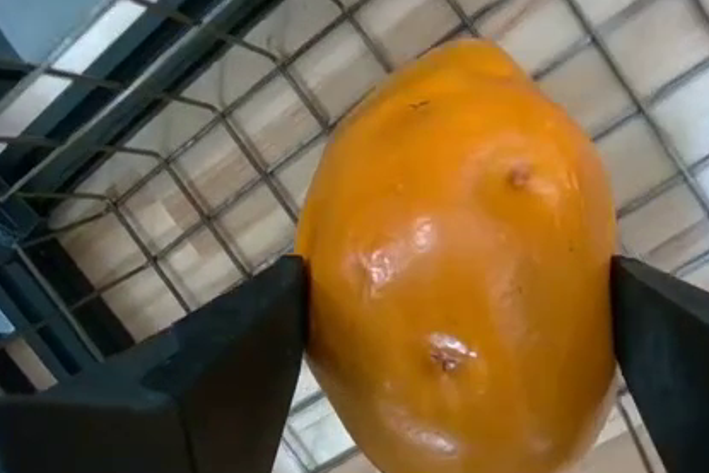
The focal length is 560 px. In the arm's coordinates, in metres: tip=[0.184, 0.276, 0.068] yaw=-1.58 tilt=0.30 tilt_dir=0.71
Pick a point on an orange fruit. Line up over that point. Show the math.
Orange fruit: at (453, 263)
Where the gripper would land: (459, 279)
Offset right in the image ~ 0.002 m
Offset up in the image ~ 0.009 m
Image right, in the arm's axes = (cos(yaw), sin(yaw)) = (cos(-1.58), sin(-1.58)) = (-0.009, -1.000)
Image up, in the arm's axes = (-sin(yaw), cos(yaw)) = (1.000, -0.009)
Move = offset right * image right + offset up * image up = 0.002 * (-0.009, -1.000) + 0.009 * (1.000, -0.009) = (0.009, -0.002) m
Target = tip + move = (0.184, 0.276) + (0.009, -0.002) = (0.193, 0.274) m
Distance to move = sqrt(0.009**2 + (-0.002)**2) = 0.009 m
Lined up already (within 0.02 m)? 0.009 < 0.02, so yes
